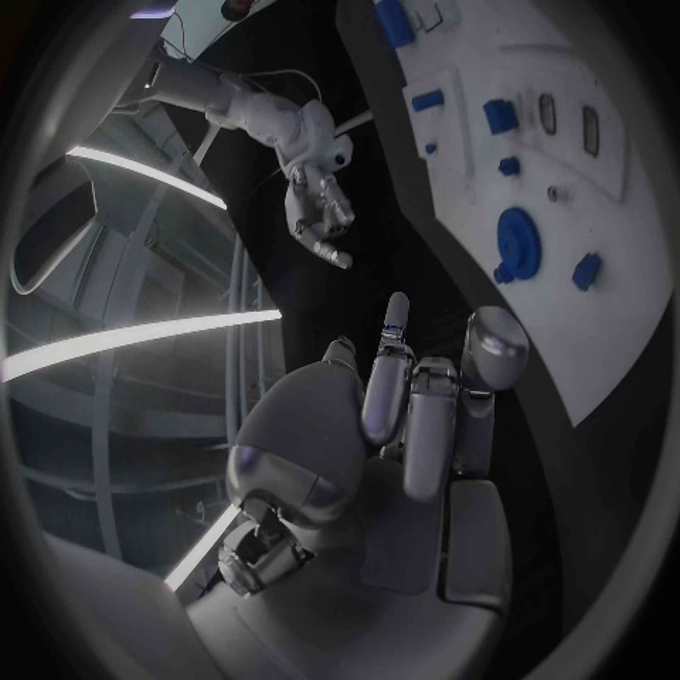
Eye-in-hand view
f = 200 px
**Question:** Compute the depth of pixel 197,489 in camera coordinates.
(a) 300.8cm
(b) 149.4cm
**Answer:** (b)

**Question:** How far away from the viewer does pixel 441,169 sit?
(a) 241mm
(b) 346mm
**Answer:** (a)

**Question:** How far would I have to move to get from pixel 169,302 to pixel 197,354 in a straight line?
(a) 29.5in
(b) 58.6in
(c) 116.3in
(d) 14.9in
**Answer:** (a)

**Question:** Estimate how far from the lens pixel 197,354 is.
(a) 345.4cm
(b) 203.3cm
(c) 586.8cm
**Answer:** (b)

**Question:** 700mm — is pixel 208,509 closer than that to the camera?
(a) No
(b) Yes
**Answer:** (a)

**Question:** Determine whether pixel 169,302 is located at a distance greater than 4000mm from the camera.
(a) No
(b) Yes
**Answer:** (a)

